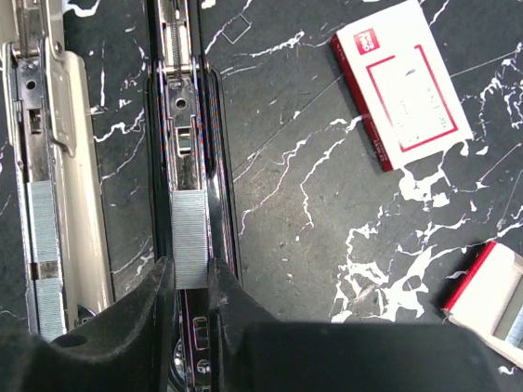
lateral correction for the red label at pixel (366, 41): Right
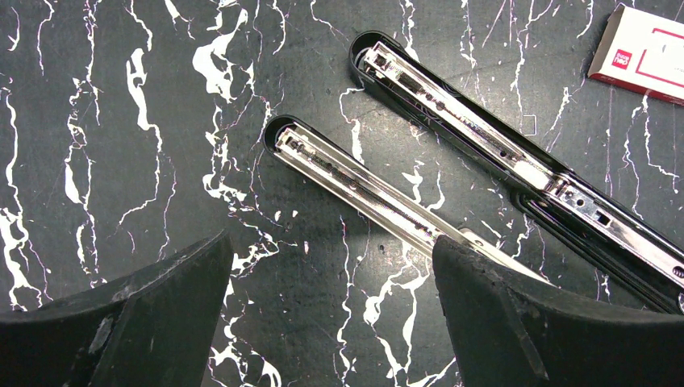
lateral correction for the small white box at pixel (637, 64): Right
